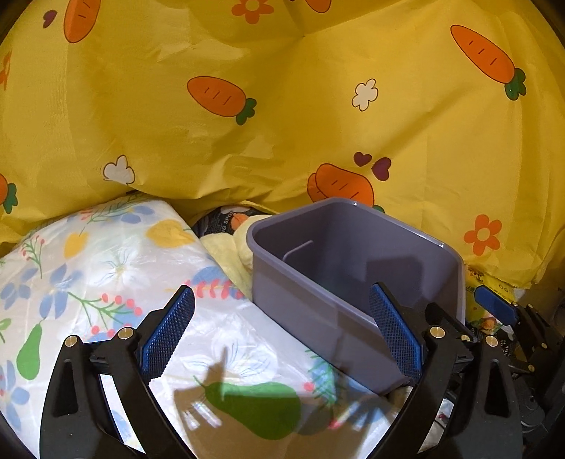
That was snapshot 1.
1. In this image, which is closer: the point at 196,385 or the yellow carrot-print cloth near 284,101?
the point at 196,385
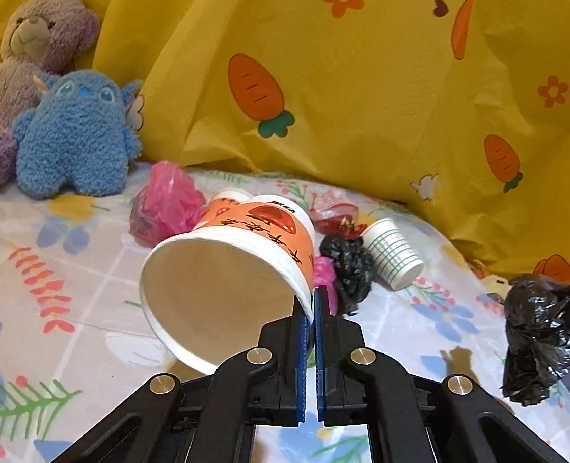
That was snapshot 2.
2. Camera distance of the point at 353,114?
18.7 inches
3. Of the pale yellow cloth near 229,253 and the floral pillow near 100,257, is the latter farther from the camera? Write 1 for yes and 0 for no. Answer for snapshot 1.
0
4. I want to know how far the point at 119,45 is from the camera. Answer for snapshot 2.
14.7 inches
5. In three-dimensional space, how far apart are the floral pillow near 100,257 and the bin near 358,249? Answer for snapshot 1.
16.3 inches
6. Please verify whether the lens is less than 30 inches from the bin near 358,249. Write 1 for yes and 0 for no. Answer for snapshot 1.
1
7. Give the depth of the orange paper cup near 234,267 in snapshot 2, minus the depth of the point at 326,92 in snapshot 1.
-10.2 inches
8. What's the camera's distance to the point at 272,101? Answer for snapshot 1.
18.1 inches
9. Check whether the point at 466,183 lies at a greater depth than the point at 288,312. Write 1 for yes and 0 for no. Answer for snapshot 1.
1
